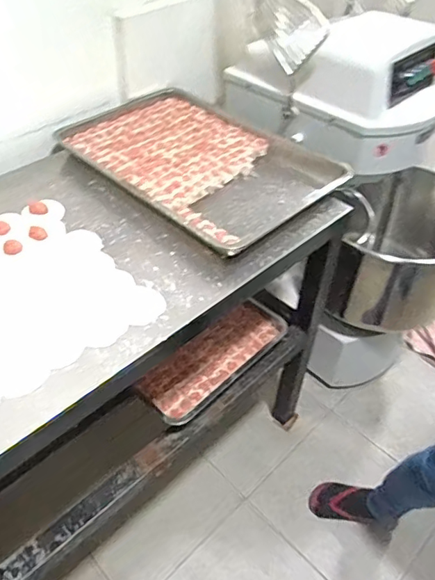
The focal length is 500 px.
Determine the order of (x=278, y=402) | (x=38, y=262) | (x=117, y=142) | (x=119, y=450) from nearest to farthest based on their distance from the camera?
1. (x=38, y=262)
2. (x=119, y=450)
3. (x=117, y=142)
4. (x=278, y=402)

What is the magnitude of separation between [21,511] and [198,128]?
2.902 ft

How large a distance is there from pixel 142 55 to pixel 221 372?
0.870 meters

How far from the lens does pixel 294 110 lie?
1.210 meters

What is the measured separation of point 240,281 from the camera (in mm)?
860

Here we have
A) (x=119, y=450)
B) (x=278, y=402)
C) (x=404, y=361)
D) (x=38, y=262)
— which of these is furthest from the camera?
(x=404, y=361)

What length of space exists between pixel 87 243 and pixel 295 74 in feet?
2.114

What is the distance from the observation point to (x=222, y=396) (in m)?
1.100

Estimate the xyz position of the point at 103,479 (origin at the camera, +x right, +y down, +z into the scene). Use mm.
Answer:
(-221, 365, 969)

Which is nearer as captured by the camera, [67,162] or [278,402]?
[67,162]

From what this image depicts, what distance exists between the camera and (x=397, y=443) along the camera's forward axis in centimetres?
153.1

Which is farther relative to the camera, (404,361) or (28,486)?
(404,361)

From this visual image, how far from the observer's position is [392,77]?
43.20 inches

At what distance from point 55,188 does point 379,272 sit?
0.816m

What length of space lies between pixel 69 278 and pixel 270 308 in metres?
0.557

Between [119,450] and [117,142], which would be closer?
[119,450]

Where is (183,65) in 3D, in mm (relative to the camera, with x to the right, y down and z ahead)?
(-95, -620, 1340)

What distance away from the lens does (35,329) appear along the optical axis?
0.763m

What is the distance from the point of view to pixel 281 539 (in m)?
1.321

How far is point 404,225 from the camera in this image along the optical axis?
155.7 centimetres

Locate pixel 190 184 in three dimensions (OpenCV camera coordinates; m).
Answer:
(-0.056, -0.214, 0.996)

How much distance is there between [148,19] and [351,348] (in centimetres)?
115.8

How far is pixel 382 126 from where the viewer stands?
1119 mm
